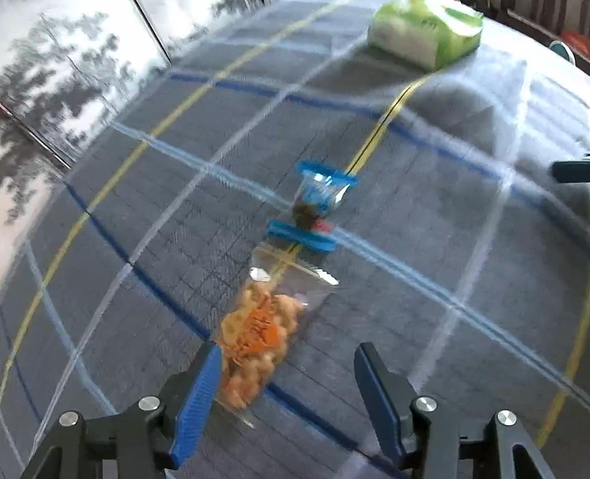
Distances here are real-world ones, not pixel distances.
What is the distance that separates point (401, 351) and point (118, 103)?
94.5 cm

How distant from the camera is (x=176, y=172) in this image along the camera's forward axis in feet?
0.80

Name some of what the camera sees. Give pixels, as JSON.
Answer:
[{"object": "green tissue pack", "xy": [426, 29]}]

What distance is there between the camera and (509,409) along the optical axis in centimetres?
11.6

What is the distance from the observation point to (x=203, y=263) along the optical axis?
0.20m

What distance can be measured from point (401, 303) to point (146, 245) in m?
0.19

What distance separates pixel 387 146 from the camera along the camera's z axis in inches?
8.18

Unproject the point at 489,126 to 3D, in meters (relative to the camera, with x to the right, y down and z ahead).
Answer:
(0.173, -0.106, 0.202)

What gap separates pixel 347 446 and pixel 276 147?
8.63 inches

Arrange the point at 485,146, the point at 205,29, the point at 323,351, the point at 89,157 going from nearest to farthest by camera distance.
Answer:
the point at 323,351, the point at 485,146, the point at 89,157, the point at 205,29

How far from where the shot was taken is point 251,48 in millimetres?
330

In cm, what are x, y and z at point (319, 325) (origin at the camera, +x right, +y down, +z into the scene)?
(1.4, 5.0, 16.3)

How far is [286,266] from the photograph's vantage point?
0.598 ft

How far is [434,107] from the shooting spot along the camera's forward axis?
21.3cm

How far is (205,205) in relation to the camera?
217 mm

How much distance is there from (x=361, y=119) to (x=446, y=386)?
0.21 m

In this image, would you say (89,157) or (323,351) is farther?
(89,157)

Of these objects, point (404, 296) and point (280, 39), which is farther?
point (280, 39)
